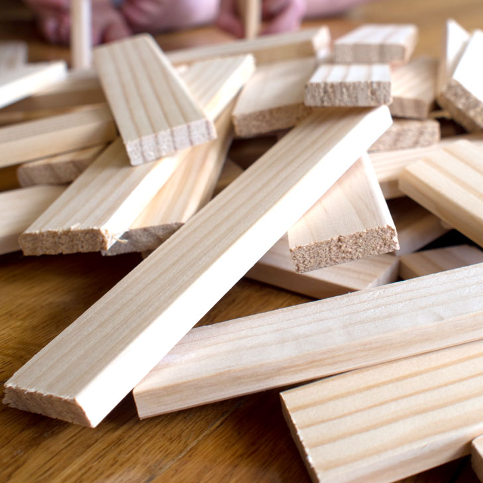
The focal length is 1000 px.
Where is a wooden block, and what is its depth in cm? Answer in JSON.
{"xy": [189, 273], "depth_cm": 46.4}
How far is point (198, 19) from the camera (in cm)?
98.0
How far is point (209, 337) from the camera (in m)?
0.463
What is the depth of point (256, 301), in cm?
51.5
